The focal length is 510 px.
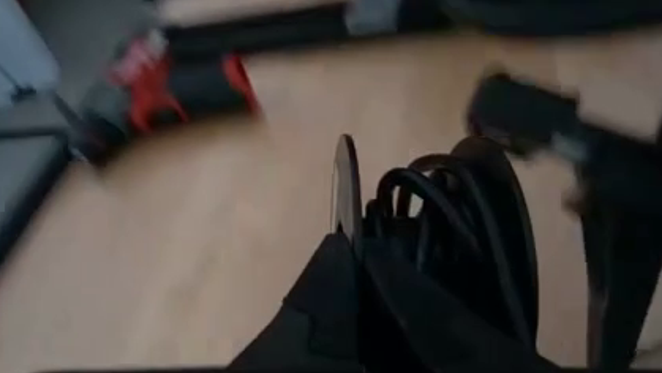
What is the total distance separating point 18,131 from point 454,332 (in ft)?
8.434

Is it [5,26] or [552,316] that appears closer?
[552,316]

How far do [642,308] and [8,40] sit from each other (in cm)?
264.9

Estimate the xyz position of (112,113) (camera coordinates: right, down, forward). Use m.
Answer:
(-0.217, -0.073, 0.498)

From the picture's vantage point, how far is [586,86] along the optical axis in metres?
0.414

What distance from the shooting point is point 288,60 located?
0.551 m

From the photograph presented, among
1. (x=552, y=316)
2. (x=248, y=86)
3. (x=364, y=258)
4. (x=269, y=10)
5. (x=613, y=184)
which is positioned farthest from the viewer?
(x=269, y=10)

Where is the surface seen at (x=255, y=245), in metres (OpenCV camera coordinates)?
(-0.059, 0.045, 0.395)

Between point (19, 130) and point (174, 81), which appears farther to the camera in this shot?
point (19, 130)

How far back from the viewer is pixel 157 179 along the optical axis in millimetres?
480

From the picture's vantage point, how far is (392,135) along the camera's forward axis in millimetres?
436

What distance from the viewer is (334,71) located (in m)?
0.516

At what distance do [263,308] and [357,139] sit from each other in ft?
0.551

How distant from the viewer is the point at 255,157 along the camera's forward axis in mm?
464

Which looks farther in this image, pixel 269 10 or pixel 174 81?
pixel 269 10

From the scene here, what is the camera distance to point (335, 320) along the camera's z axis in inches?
2.74

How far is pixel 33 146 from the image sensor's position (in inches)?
82.49

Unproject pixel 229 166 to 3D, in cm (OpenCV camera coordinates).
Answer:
(-9.2, -1.8, 46.3)

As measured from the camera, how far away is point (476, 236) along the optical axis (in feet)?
0.409

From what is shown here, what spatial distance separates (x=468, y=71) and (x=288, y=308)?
428mm

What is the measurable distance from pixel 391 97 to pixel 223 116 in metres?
0.171

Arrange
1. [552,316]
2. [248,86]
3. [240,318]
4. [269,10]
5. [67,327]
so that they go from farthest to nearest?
[269,10], [248,86], [67,327], [240,318], [552,316]

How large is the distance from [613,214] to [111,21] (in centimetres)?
297.3
